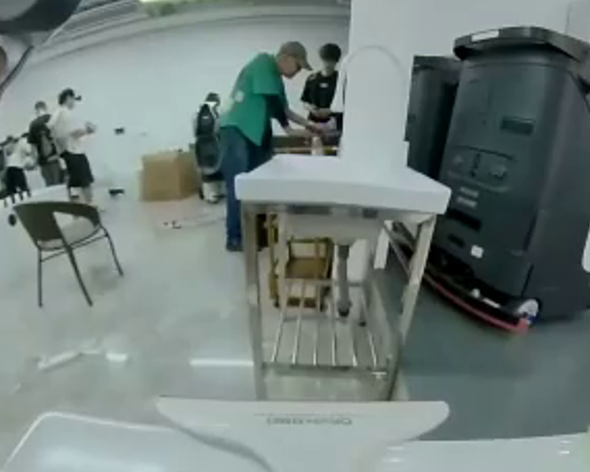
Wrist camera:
depth of the surface at [333, 173]
(Unit: centimetres)
Answer:
roughly 82 cm
camera to the surface at [138, 331] distance pls
(Unit: centimetres)
Answer:
roughly 146 cm
the camera and the surface at [266, 100] less than 440 cm apart? Write 1 for yes and 0 for no.
Answer:
1
Guess how far the surface at [337, 206] is from the lens. (Unit: centimetres)
Answer:
roughly 71 cm
Which is more close to camera, the surface at [273, 181] or the surface at [497, 138]?
Answer:
the surface at [273, 181]
